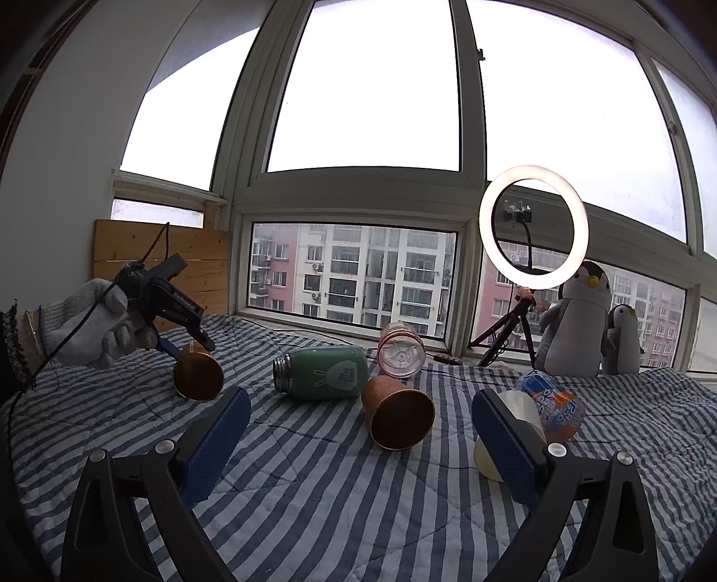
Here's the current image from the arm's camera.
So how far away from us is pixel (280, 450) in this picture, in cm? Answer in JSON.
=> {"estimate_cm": 25.1}
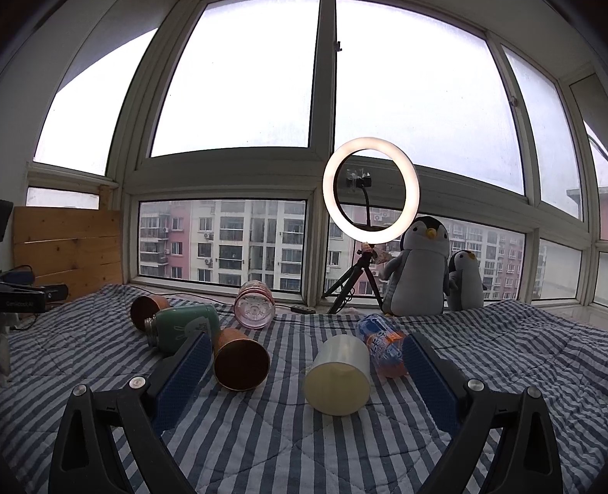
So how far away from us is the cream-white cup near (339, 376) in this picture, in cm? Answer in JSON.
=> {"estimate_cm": 21.9}
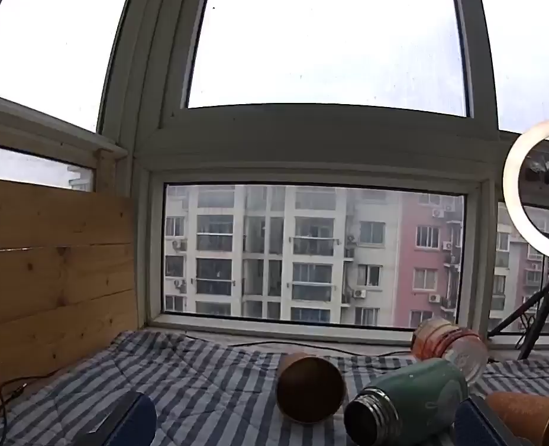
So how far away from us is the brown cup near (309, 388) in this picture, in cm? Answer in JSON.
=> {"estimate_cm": 34.9}
